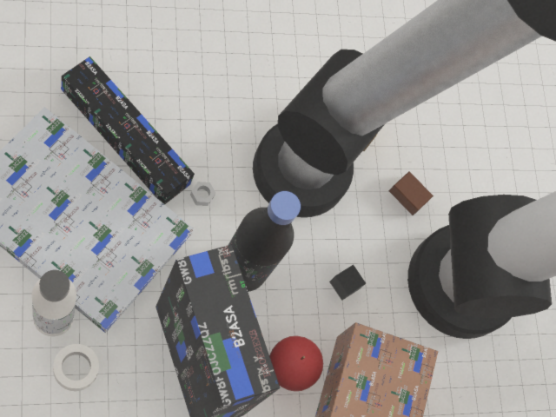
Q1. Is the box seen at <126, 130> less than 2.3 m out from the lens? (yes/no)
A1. yes

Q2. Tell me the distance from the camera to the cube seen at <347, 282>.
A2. 1.22 m

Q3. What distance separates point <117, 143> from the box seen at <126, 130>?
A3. 0.02 m

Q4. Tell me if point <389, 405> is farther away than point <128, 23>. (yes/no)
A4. no

